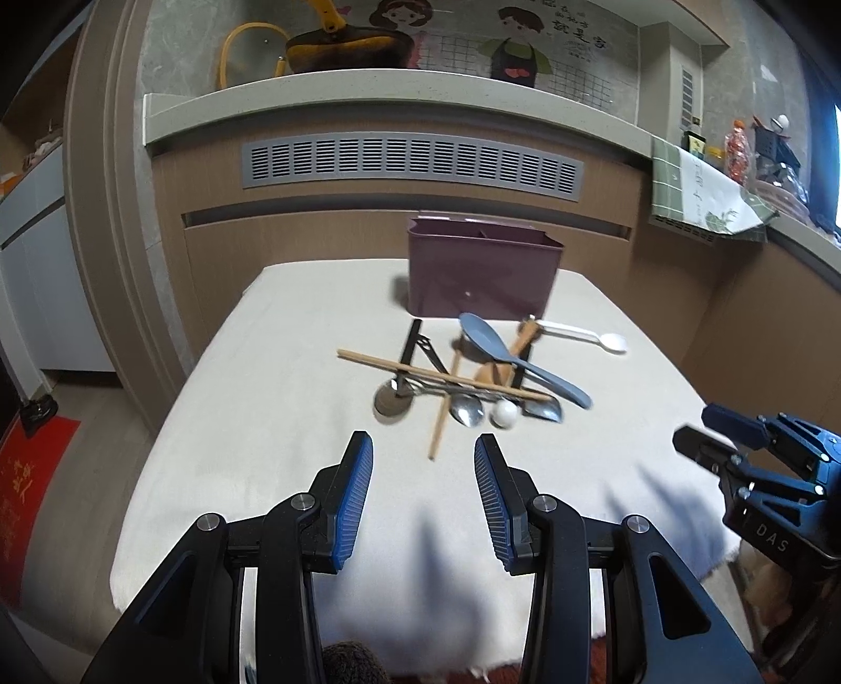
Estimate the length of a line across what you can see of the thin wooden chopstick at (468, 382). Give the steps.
Actual size ≈ 20.6 cm
Edges: (336, 353), (547, 400)
Size in pixels = √((547 − 336)² + (400 − 353)²) = 216 px
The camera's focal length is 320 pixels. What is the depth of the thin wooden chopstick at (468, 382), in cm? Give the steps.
Distance = focal length × actual size / size in pixels = 320 × 20.6 / 216 = 30.5 cm
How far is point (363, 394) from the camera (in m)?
0.277
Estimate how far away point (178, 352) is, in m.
0.534
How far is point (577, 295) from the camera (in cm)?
48.1
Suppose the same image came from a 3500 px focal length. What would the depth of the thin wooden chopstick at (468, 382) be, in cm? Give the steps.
Distance = focal length × actual size / size in pixels = 3500 × 20.6 / 216 = 333.8 cm
